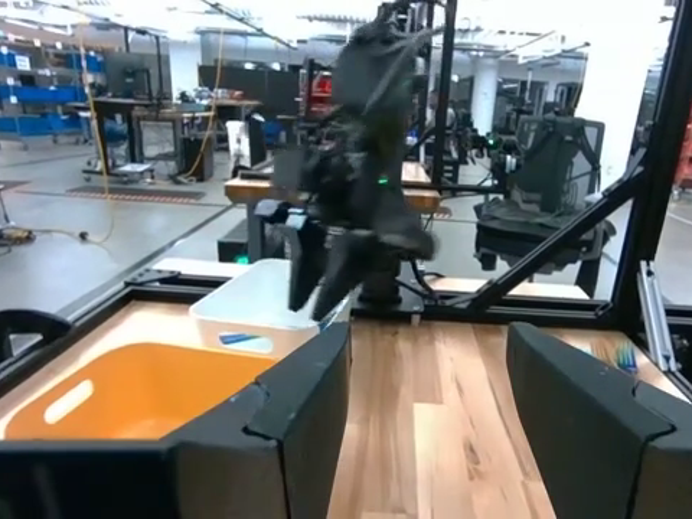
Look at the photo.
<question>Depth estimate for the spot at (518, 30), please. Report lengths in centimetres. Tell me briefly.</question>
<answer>399.0 cm, roughly.</answer>
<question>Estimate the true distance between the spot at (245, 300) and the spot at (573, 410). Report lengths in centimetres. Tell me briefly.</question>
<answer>Close to 56.8 cm.</answer>
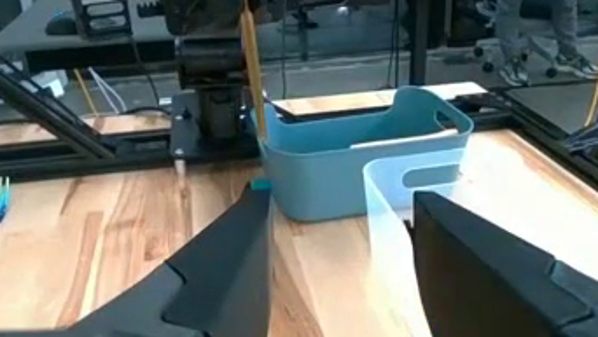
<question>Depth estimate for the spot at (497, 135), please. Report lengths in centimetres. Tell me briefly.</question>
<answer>71.4 cm, roughly.</answer>
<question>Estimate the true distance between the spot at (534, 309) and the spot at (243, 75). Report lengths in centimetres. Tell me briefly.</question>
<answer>Close to 58.8 cm.</answer>
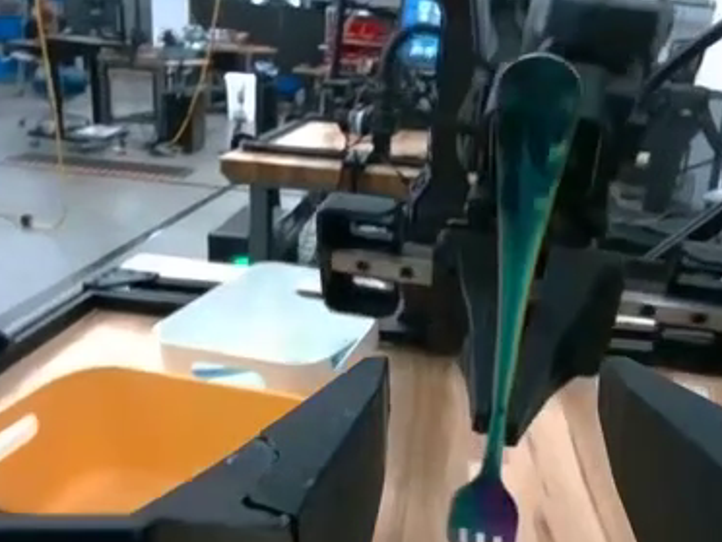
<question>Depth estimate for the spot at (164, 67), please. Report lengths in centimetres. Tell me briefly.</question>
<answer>526.4 cm, roughly.</answer>
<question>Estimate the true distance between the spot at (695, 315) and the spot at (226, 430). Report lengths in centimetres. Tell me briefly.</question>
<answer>Close to 30.7 cm.</answer>
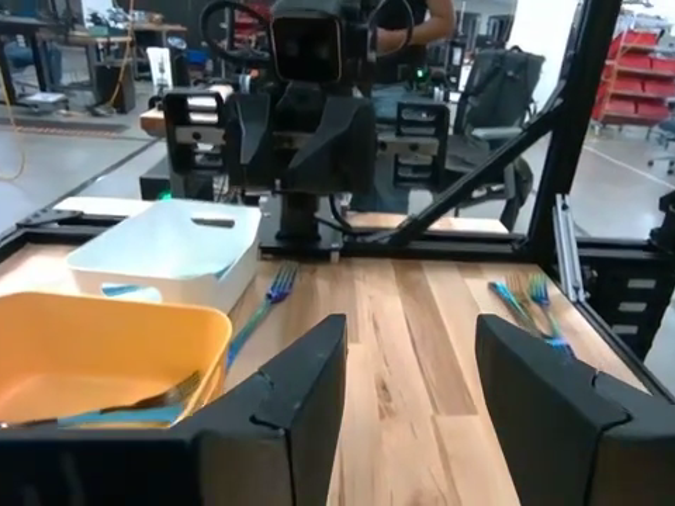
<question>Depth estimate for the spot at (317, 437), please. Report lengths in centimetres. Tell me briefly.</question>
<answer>7.4 cm, roughly.</answer>
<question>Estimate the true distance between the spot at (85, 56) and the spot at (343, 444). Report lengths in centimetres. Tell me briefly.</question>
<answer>Close to 580.0 cm.</answer>
